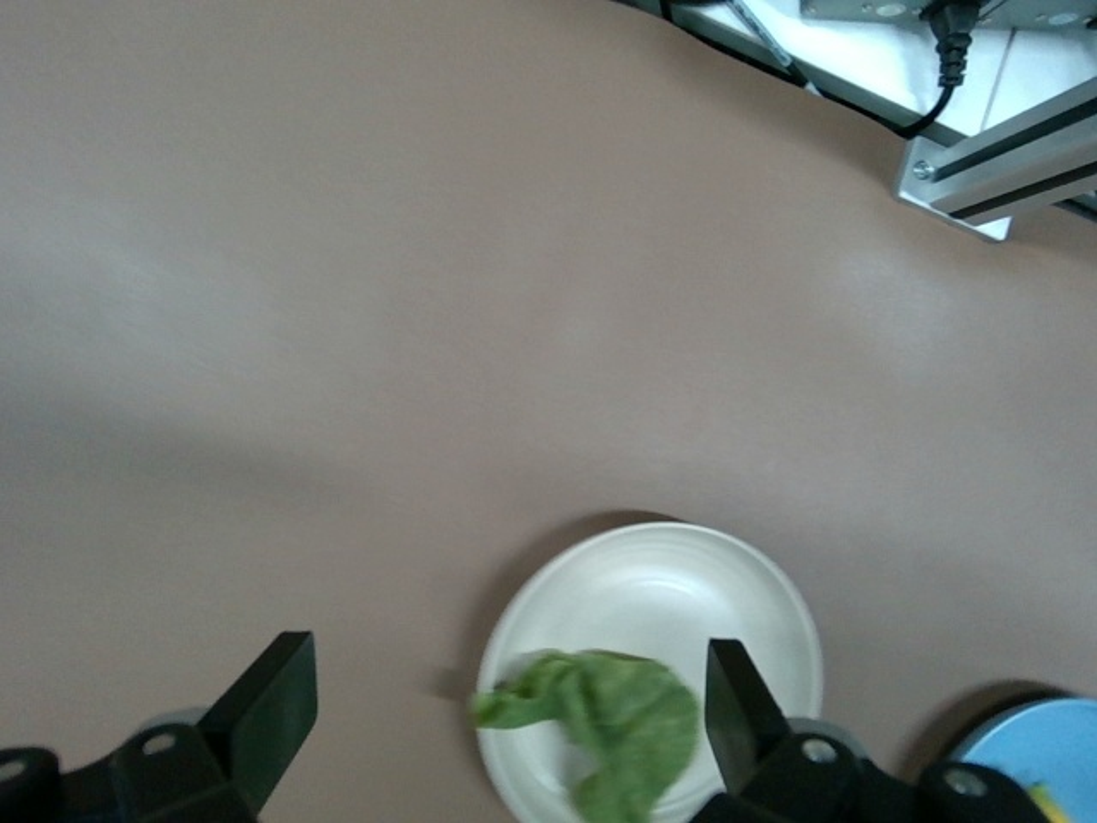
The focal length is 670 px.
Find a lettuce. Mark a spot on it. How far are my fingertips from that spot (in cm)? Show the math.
Where the fingertips would meet: at (512, 670), depth ≈ 16.4 cm
Lettuce: at (617, 722), depth ≈ 37.4 cm
Ahead = object depth - fingertip depth = 37.4 - 16.4 = 21.0 cm
Right of the fingertips ≈ 4.7 cm
Down from the fingertips ≈ 11.0 cm
Total distance = sqrt(ahead^2 + right^2 + down^2) = sqrt(21.0^2 + 4.7^2 + 11.0^2) = 24.2 cm
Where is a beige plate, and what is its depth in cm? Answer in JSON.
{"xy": [686, 592], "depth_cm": 38.7}
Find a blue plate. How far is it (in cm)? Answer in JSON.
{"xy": [1055, 763], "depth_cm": 42.5}
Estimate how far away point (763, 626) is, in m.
0.391
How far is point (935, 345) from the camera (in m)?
0.420
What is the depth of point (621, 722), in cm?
37.4
